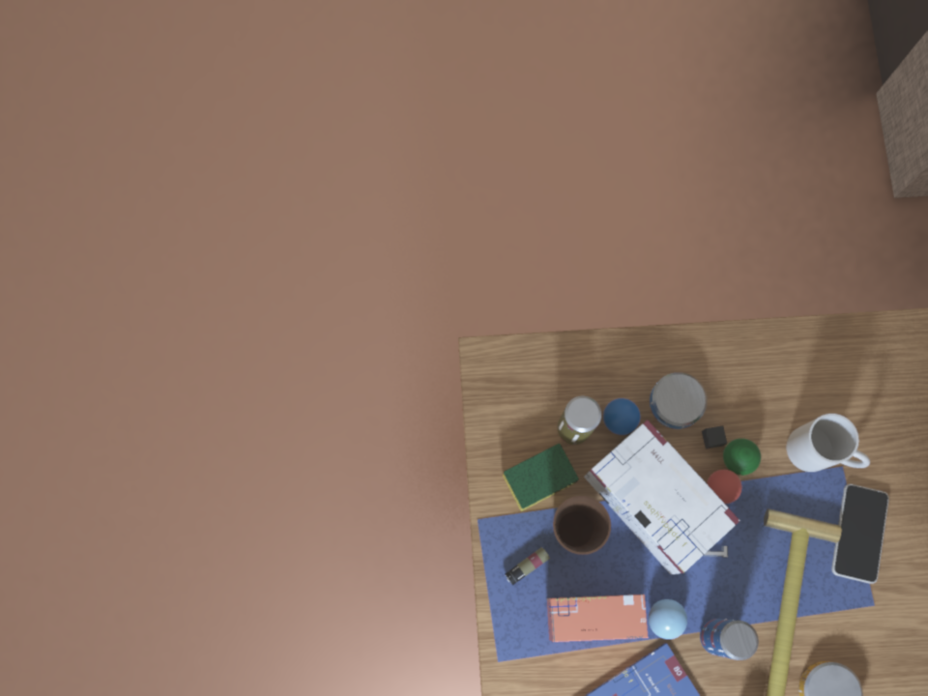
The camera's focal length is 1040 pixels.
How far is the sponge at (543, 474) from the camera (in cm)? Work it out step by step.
Actual span ≈ 10.0 cm
Endpoints: (511, 491), (570, 461)
Apparent span = √((570 − 511)² + (491 − 461)²) = 66 px
Distance from the camera = focal length × actual span ÷ apparent span = 1040 × 10.0 ÷ 66 = 157.6 cm
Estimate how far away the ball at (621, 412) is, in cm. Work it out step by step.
Actual span ≈ 5.4 cm
Endpoints: (621, 398), (621, 434)
Apparent span = 434 − 398 = 36 px
Distance from the camera = focal length × actual span ÷ apparent span = 1040 × 5.4 ÷ 36 = 156.0 cm
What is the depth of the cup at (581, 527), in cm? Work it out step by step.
Actual span ≈ 8.9 cm
Endpoints: (581, 496), (581, 554)
Apparent span = 554 − 496 = 58 px
Distance from the camera = focal length × actual span ÷ apparent span = 1040 × 8.9 ÷ 58 = 159.6 cm
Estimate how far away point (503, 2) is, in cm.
275.0
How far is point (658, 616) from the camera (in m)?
1.509
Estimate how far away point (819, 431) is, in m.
1.621
